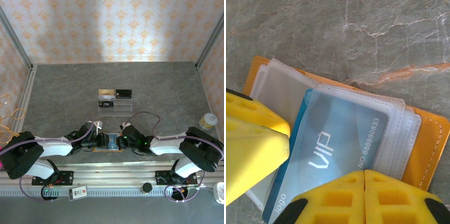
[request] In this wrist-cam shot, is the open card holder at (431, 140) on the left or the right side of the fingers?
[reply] Should be right.
